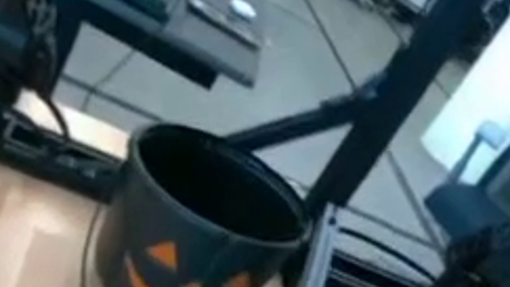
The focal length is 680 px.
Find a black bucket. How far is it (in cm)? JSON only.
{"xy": [204, 225], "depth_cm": 51.8}
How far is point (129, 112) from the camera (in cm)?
275.9
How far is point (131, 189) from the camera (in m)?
0.54
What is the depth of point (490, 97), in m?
4.56
